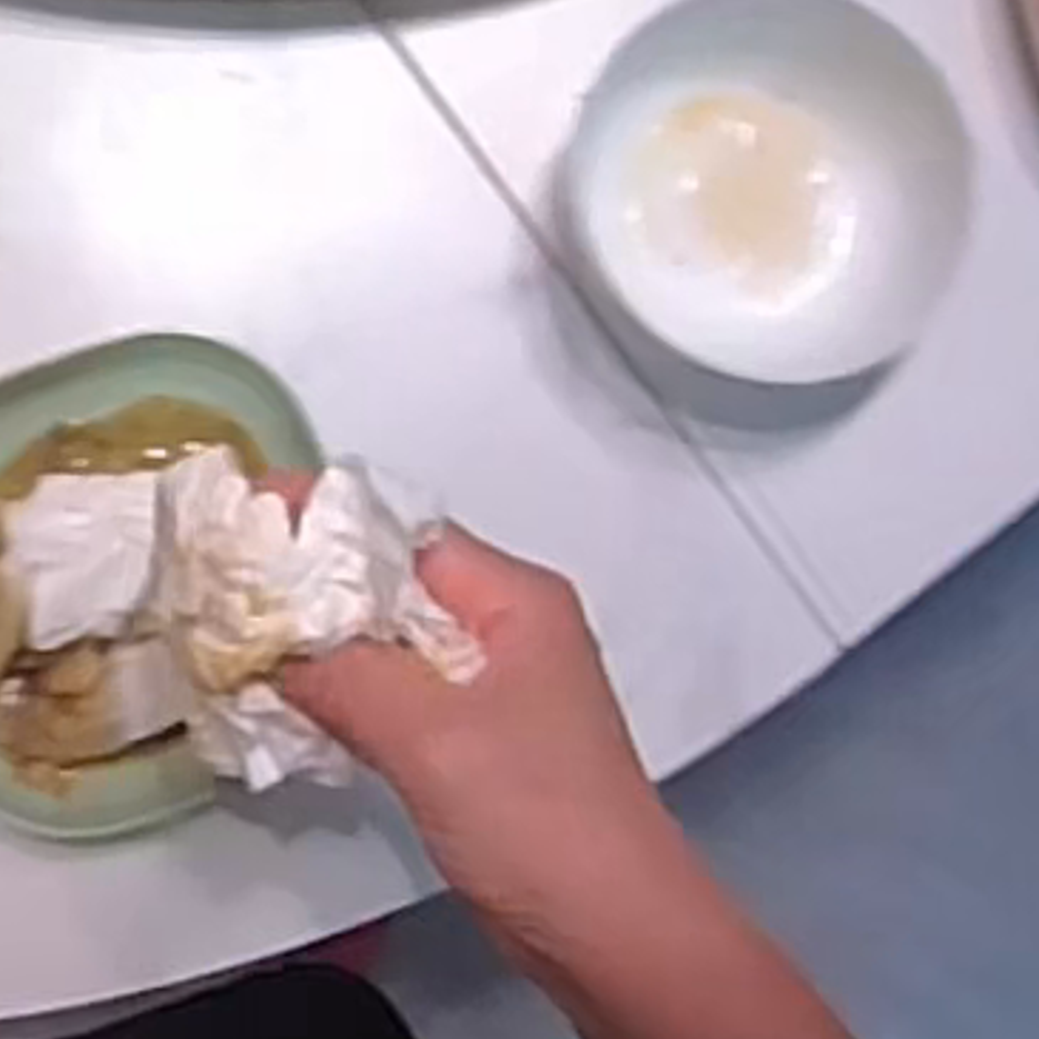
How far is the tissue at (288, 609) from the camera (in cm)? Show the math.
Edges: (336, 462), (336, 781)
Physical size ≈ 7.6 cm
Apparent size = 781 - 462 = 319 px
Focal length ≈ 1740 px
Distance = focal length × physical size / apparent size = 1740 × 7.6 / 319 = 41.5 cm
